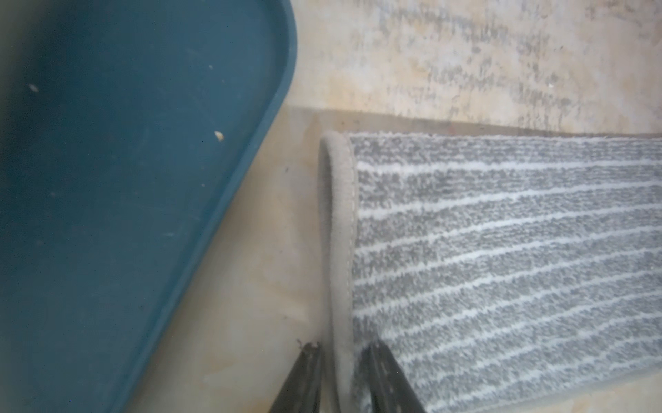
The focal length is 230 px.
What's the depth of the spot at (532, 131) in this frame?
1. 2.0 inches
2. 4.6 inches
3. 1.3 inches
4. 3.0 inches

2. 4.6 inches

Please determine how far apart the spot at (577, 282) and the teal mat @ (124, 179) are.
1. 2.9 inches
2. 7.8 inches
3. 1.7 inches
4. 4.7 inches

2. 7.8 inches

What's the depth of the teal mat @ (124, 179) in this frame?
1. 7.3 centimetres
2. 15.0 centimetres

1. 7.3 centimetres

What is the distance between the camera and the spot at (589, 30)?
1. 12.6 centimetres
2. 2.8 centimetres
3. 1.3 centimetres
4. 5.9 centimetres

1. 12.6 centimetres

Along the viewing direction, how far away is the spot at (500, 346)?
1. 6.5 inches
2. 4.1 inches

2. 4.1 inches

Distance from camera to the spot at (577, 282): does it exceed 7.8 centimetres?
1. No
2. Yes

2. Yes

